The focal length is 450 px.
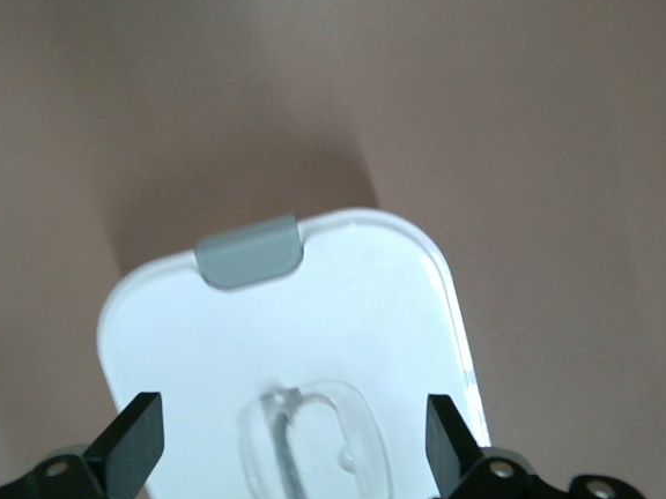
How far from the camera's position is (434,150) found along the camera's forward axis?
41.7cm

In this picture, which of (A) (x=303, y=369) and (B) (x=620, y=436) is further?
(B) (x=620, y=436)

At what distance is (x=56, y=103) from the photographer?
0.40 meters

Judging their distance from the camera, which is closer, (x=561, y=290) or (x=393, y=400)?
(x=393, y=400)

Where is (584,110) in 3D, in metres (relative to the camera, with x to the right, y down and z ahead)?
(0.232, -0.129, 0.416)

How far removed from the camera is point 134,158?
408 mm

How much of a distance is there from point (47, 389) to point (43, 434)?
0.05m

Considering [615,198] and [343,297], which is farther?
[615,198]

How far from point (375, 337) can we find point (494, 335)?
211 millimetres

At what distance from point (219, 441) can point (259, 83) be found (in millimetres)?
297

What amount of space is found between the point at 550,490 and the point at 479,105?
36.9 cm

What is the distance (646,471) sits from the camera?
48.4cm

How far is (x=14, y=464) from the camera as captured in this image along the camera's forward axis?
456mm

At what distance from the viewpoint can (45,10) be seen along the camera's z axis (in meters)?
0.38

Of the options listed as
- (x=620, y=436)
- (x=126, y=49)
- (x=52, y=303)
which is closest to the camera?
(x=126, y=49)

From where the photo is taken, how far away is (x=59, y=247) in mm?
419

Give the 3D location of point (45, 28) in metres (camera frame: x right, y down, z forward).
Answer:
(-0.253, -0.195, 0.385)

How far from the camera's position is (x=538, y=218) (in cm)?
43.2

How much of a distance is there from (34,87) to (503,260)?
0.46 meters

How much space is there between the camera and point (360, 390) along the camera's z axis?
0.976 feet

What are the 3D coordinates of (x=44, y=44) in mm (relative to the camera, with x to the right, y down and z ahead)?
(-256, -182, 388)

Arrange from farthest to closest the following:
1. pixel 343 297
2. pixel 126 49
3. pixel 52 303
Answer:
pixel 52 303 → pixel 126 49 → pixel 343 297

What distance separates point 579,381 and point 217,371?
0.38 metres
